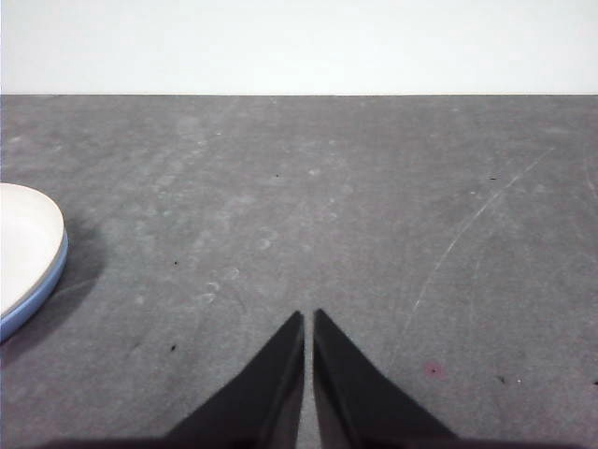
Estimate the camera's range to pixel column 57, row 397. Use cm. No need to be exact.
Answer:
24 cm.
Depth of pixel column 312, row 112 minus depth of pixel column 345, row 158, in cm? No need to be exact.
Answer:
13 cm.
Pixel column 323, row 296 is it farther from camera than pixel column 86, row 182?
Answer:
No.
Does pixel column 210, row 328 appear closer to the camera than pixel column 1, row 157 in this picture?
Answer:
Yes.
